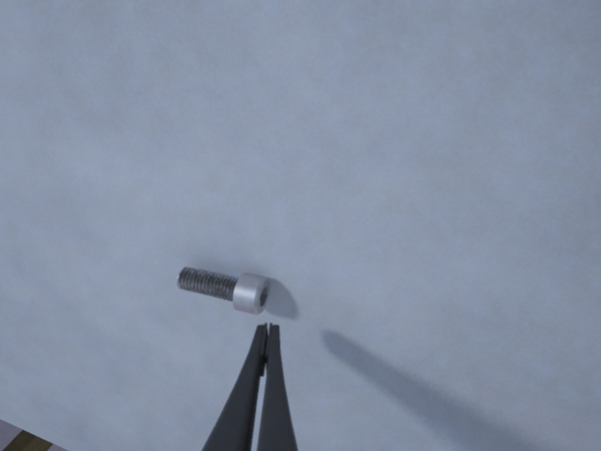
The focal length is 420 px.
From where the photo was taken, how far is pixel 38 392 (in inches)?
9.29

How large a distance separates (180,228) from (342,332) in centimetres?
6.5

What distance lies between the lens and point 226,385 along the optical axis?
176 millimetres

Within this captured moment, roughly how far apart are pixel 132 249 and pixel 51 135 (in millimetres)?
46

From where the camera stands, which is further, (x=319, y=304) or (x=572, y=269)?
(x=319, y=304)

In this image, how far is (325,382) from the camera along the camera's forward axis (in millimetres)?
156

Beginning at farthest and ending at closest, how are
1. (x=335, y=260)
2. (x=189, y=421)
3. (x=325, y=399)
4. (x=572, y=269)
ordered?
(x=189, y=421), (x=325, y=399), (x=335, y=260), (x=572, y=269)

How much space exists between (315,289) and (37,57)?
11.1 centimetres

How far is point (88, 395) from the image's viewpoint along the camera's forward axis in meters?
0.22

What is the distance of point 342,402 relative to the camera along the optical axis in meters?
0.16

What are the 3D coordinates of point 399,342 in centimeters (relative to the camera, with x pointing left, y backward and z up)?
(-3.2, -13.5, -3.8)

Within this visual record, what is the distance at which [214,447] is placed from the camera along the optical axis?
0.08 m

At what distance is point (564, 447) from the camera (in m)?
0.13

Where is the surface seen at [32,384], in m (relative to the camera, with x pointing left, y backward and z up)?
(0.149, -0.234, -0.088)

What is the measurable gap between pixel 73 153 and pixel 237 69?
7.0 cm

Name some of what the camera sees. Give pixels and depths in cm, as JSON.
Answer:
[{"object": "bolt", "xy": [228, 288], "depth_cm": 13.5}]

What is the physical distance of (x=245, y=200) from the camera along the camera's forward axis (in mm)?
127

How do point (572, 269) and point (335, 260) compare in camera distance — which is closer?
point (572, 269)
